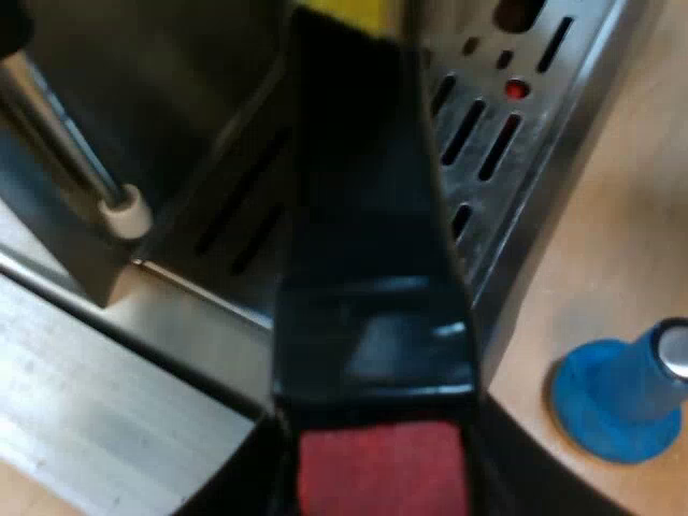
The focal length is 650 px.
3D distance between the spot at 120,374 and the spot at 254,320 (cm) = 4.8
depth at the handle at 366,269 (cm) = 8.7
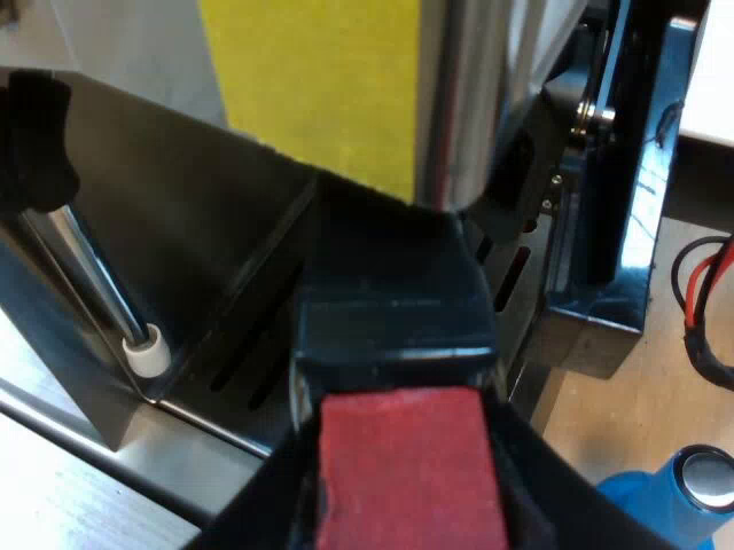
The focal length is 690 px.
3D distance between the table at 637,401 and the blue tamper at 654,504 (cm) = 8.1
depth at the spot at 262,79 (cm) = 7.1
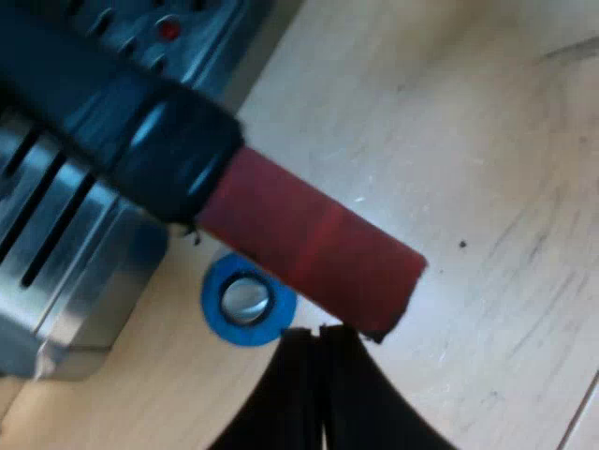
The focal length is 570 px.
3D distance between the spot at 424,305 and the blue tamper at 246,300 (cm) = 9.7
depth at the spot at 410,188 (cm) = 31.8
